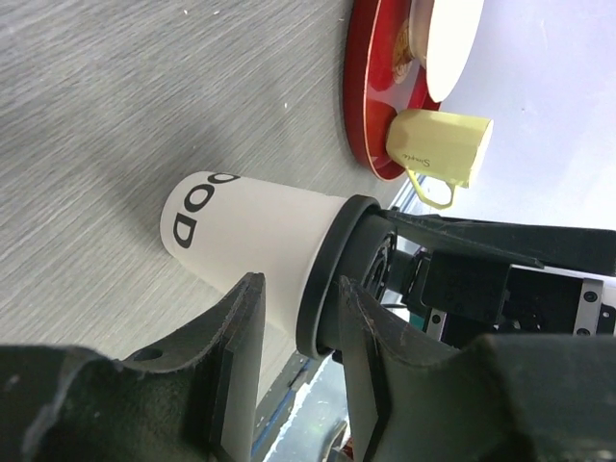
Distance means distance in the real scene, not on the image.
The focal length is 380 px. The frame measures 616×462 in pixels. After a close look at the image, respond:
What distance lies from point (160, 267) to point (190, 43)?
13.0cm

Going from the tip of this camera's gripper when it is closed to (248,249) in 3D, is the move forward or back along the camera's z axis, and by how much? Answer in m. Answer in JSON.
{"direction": "forward", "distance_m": 0.028}

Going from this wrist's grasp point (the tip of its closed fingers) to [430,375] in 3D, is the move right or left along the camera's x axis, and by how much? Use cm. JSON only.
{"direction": "right", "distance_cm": 1.8}

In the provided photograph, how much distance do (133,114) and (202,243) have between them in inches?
2.86

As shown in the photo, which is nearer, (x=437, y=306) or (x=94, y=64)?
(x=94, y=64)

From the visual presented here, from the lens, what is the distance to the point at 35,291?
0.172m

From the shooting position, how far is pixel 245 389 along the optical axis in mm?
98

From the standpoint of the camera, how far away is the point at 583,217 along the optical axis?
2.174 feet

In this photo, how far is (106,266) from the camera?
20.1cm

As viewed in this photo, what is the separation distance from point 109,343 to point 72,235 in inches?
2.93

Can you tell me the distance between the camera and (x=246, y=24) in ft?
0.748

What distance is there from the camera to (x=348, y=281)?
0.418 ft

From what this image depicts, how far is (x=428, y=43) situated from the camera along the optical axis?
40.1cm

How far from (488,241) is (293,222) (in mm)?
114

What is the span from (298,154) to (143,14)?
0.171 m

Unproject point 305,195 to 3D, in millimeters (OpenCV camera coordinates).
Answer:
(-2, -19, 190)

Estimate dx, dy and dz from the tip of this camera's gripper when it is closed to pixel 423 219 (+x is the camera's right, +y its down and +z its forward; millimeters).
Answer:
(63, -25, 49)

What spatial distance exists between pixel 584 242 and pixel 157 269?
0.239m

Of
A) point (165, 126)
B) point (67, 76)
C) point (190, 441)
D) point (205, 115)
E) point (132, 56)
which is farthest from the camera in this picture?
point (205, 115)

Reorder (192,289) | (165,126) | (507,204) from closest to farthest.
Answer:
(165,126), (192,289), (507,204)

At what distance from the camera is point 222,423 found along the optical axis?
0.232 ft

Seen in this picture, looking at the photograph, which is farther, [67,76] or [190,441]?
[67,76]

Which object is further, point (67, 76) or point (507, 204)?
point (507, 204)

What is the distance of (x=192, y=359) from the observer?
0.214 ft

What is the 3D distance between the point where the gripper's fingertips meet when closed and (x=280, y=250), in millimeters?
24

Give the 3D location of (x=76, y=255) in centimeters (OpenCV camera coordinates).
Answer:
(-11.4, 1.1, 18.4)

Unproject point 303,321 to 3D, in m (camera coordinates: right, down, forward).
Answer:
(-0.002, 0.038, 0.161)
